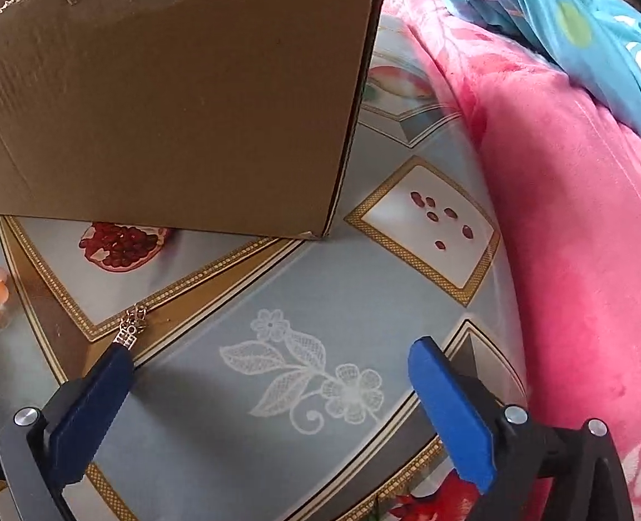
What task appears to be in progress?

The gripper appears to be handling a small silver ornament near a cardboard box.

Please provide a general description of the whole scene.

Two dark gripper fingers with blue pads extend over a surface covered in a glossy grey and brown sheet printed with flowers and fruit. A brown cardboard box stands at the upper left, and a small silver ornament hangs near the left finger. Pink and blue fabrics lie along the right side.

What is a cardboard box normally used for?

Storing or transporting items.

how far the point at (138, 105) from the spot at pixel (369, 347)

In the real scene, the point at (138, 105) and the spot at pixel (369, 347) are separated by 0.114 m, point to point.

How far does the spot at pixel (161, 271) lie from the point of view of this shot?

The range from the camera to the spot at pixel (161, 271) is 0.131 m.

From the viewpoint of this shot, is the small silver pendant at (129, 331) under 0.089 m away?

No

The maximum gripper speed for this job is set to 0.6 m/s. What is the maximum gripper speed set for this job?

The maximum gripper speed is set to 0.6 m/s.

